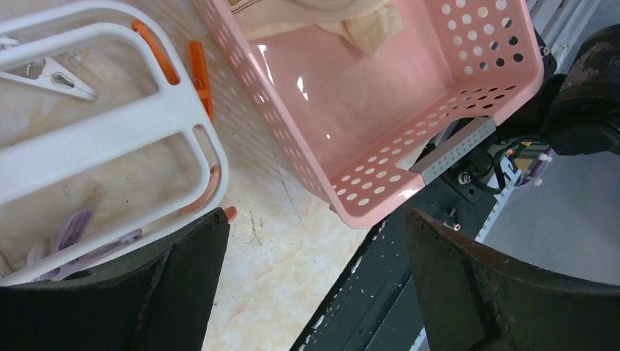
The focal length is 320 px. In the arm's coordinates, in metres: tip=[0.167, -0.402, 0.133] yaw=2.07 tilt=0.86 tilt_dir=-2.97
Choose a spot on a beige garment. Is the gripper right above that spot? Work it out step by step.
Beige garment: at (363, 20)
Spot straight below the gripper: (264, 189)
Error right in the picture ≈ 0.065 m
Error up in the picture ≈ 0.127 m
Picture right, in the arm's axes = (cos(yaw), sin(yaw)) = (cos(2.07), sin(2.07)) = (-0.479, 0.878)
Picture up, in the arm's axes = (-sin(yaw), cos(yaw)) = (-0.878, -0.479)
Move = error right × picture right + error up × picture up = 0.065 × (-0.479, 0.878) + 0.127 × (-0.878, -0.479) = (-0.143, -0.004) m
Target = tip + move = (0.167, -0.402) + (-0.143, -0.004) = (0.024, -0.406) m
Length of the move = √((-0.143)² + (-0.004)²) = 0.143 m
Lined up (within 0.02 m)? 0.143 ≥ 0.02, so no
